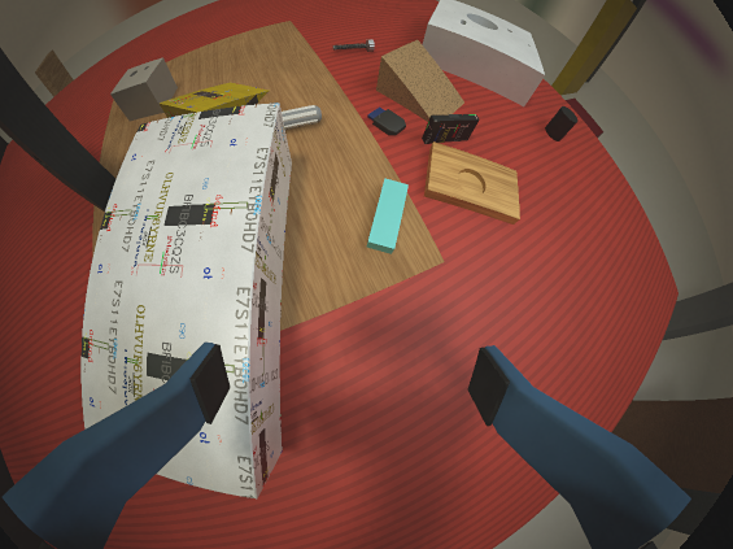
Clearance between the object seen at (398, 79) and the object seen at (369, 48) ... 5.8 cm
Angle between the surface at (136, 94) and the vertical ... 0 deg
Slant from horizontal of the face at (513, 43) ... 0 deg
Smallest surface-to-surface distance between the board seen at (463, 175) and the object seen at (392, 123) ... 3.4 cm
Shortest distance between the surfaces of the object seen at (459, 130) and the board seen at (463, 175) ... 0.6 cm
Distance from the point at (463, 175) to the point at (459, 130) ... 5.1 cm
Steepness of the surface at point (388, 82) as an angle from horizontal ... 90 deg
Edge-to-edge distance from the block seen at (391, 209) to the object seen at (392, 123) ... 6.3 cm
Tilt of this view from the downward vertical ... 15 deg
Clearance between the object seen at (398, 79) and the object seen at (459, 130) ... 1.4 cm
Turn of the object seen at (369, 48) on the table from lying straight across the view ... 14 deg
